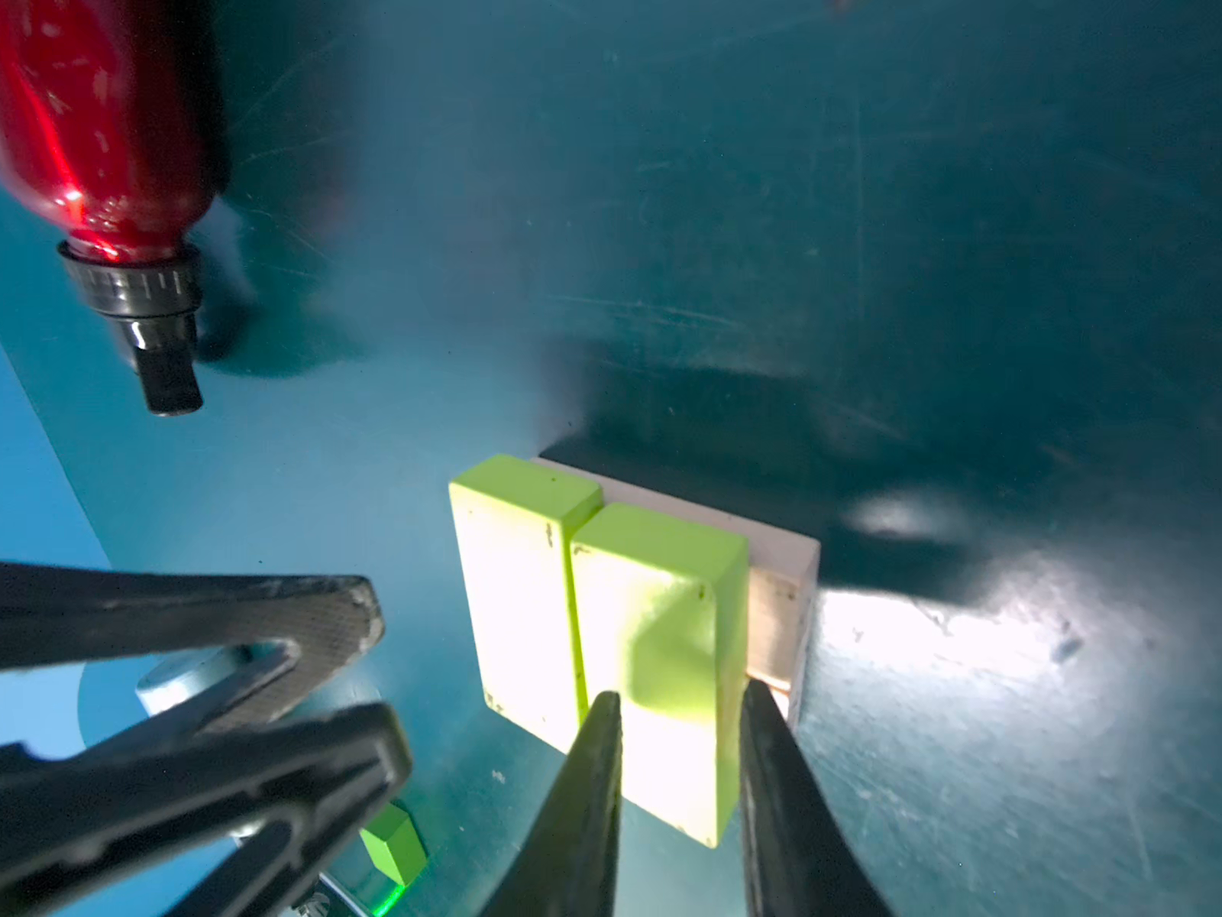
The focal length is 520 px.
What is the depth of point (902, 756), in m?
0.109
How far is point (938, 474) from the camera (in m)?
0.087
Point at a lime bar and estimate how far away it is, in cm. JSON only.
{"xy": [660, 571], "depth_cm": 8.4}
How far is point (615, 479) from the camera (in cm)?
12.4
